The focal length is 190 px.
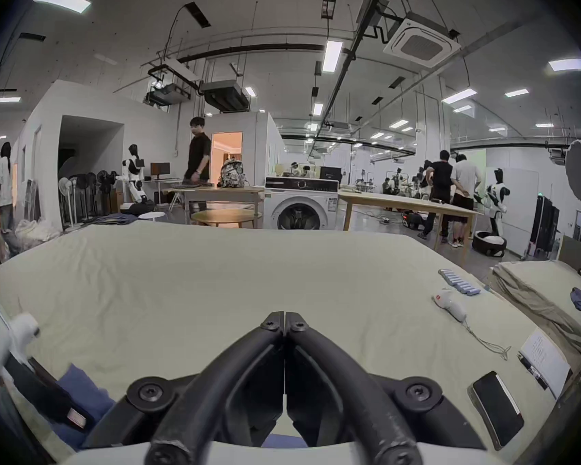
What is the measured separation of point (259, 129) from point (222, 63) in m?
3.01

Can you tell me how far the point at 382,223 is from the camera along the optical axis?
13.736 feet

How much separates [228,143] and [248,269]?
22.309 ft

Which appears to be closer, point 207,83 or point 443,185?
point 443,185

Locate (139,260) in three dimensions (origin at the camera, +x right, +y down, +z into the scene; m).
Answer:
(-0.520, 0.101, 0.532)

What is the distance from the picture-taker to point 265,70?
5.54 metres

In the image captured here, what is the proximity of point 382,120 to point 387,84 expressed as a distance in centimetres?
163.8

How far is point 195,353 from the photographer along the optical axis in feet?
0.87

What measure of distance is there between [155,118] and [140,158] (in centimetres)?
141.2

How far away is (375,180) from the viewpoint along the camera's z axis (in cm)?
736.7

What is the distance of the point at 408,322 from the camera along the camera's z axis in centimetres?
35.7

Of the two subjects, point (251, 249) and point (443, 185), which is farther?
point (443, 185)

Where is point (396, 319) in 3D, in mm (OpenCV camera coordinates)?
(242, 197, 372)

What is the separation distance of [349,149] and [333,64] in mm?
4694

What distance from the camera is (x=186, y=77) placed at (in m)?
3.19

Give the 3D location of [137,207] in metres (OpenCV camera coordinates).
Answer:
(-2.923, -0.471, 2.930)

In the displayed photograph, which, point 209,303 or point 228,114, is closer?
point 209,303

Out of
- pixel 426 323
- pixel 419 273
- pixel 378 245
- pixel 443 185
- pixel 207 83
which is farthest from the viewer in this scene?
pixel 207 83

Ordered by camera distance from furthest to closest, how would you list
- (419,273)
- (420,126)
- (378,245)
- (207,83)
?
(420,126) → (207,83) → (378,245) → (419,273)

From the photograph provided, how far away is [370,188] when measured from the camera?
7.43m

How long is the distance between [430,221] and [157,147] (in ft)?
23.71

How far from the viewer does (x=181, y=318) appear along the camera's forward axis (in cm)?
33.8

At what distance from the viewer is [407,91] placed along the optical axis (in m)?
4.43
